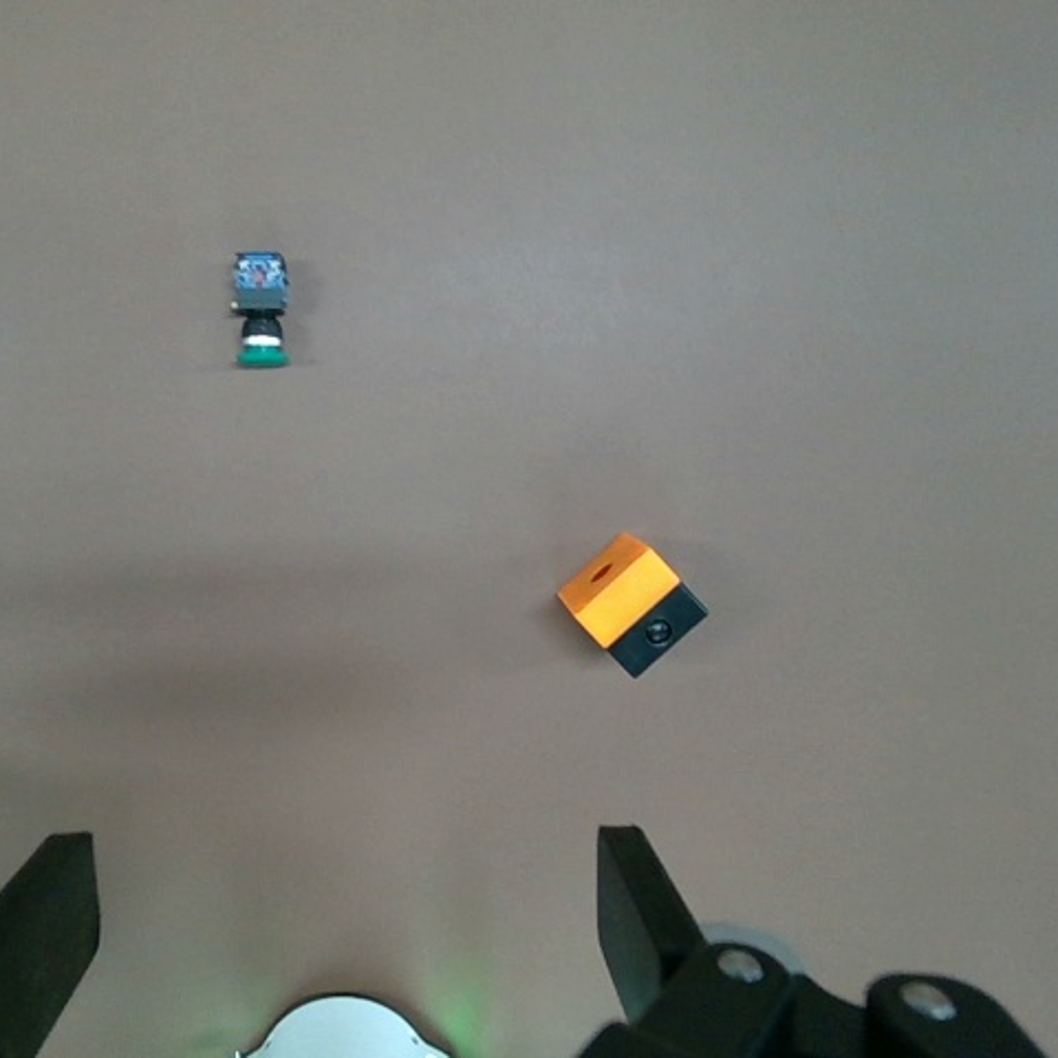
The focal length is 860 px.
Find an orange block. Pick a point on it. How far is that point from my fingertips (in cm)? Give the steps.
Where the fingertips would meet: pixel (347, 843), depth ≈ 16.4 cm
Orange block: pixel (627, 578), depth ≈ 59.0 cm
Ahead = object depth - fingertip depth = 59.0 - 16.4 = 42.6 cm
Right of the fingertips ≈ 16.5 cm
Down from the fingertips ≈ -2.8 cm
Straight-line distance = sqrt(ahead^2 + right^2 + down^2) = sqrt(42.6^2 + 16.5^2 + (-2.8)^2) = 45.8 cm
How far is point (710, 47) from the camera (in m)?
0.60
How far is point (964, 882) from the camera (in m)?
0.70
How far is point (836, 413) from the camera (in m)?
0.64
